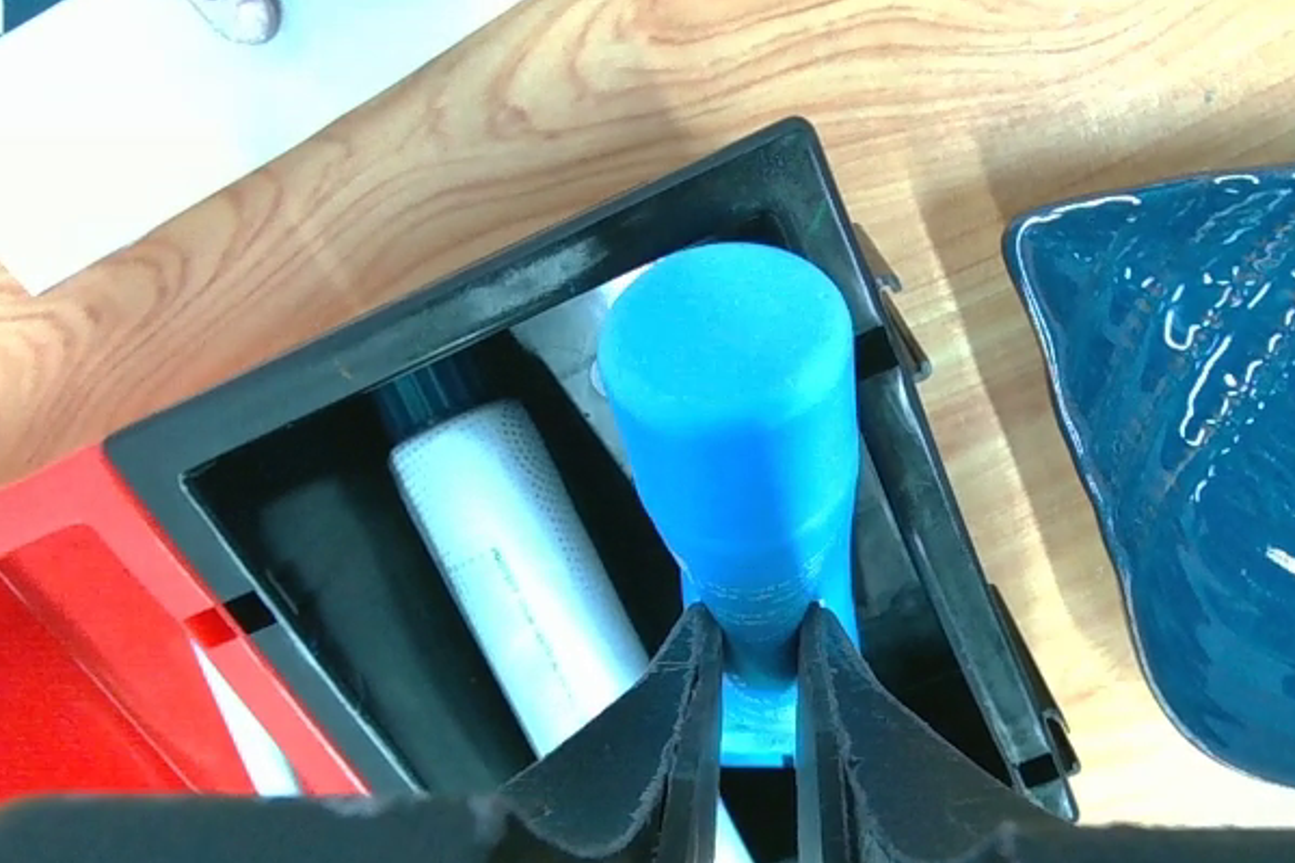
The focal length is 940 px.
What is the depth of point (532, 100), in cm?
19.5
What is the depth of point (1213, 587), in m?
0.229
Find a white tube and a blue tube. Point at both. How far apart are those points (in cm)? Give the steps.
White tube: at (487, 500), depth ≈ 19.5 cm
Blue tube: at (729, 325), depth ≈ 9.9 cm
Offset across the image ≈ 5.7 cm
Depth offset = 19.5 - 9.9 = 9.6 cm
Distance = √(offset across the image² + depth offset²) = √(5.7² + 9.6²) = 11.2 cm
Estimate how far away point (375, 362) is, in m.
0.140
